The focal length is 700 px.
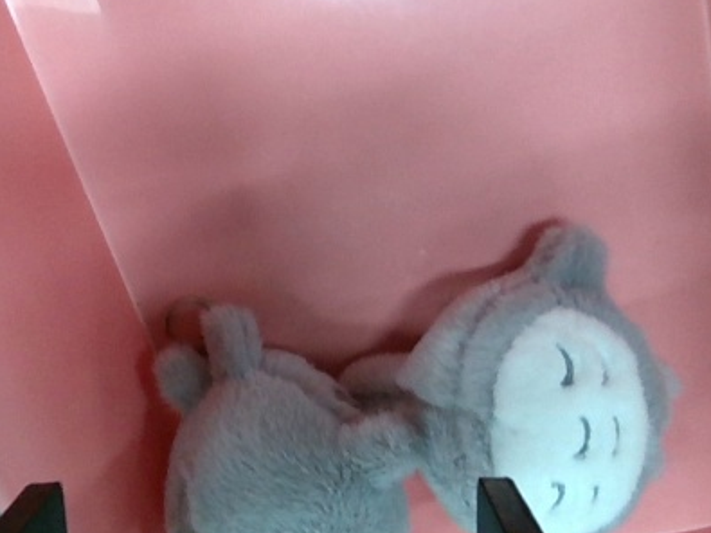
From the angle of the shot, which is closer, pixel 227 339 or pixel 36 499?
pixel 36 499

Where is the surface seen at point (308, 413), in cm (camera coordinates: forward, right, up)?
(23.1, -1.6, -4.8)

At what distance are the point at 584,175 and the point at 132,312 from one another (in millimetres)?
174

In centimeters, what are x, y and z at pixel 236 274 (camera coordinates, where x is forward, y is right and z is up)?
(26.0, -4.5, -0.3)

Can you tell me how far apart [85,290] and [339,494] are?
0.110m

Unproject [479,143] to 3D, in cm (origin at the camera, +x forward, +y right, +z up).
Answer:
(24.1, 4.2, 4.3)

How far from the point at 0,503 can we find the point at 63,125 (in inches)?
4.99

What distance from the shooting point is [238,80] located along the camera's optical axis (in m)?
0.232

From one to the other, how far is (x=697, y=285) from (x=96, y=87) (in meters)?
0.226

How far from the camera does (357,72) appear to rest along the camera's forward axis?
231mm

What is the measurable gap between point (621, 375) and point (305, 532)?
108 millimetres

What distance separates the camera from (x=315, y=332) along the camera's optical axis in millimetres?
270

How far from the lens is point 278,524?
21.8 centimetres

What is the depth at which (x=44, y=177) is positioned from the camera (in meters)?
0.226

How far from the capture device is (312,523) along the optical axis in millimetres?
221

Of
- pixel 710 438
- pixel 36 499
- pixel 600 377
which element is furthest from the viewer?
pixel 710 438

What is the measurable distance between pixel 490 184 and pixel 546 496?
0.339ft

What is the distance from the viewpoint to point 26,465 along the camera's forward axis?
190 mm

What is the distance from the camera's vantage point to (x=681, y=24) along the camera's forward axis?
224 millimetres

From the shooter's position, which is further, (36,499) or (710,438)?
(710,438)

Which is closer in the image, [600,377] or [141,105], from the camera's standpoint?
[600,377]

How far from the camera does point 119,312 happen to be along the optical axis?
256 millimetres

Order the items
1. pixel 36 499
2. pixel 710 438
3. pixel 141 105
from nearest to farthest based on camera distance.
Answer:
pixel 36 499 < pixel 141 105 < pixel 710 438
